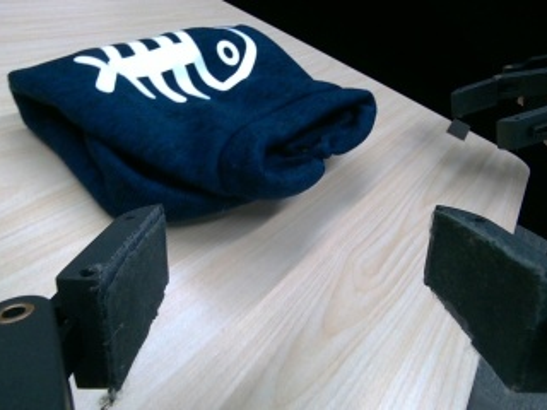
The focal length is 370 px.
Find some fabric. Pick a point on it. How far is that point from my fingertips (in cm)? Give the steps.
Where the fingertips would meet: at (298, 226), depth ≈ 11.2 cm
Fabric: at (190, 123), depth ≈ 20.3 cm
Forward = object depth − fingertip depth = 20.3 − 11.2 = 9.1 cm
Right of the fingertips ≈ -5.1 cm
Down from the fingertips ≈ -5.1 cm
Total distance = √(forward² + right² + down²) = √(9.1² + (-5.1)² + (-5.1)²) = 11.6 cm
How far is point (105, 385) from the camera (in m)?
0.07
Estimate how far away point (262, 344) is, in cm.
16.5
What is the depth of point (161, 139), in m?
0.18
